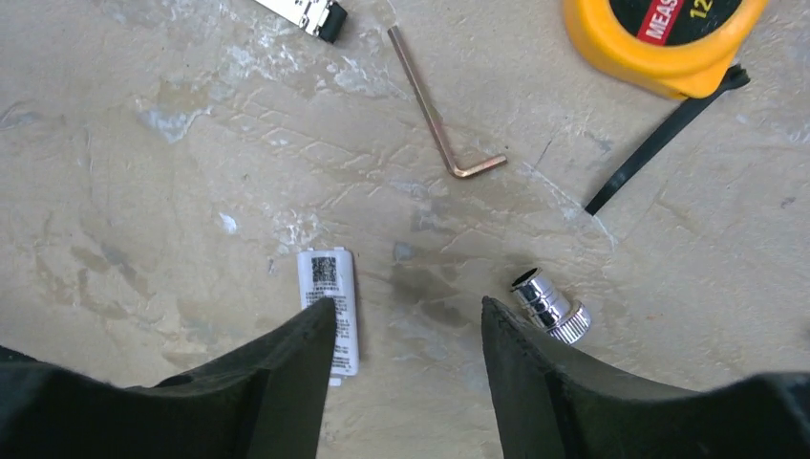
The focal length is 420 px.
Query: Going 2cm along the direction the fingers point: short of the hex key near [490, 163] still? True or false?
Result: true
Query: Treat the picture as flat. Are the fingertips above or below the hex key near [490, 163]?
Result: below
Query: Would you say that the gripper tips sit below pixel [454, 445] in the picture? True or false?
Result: false
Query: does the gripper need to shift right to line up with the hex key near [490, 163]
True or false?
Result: true
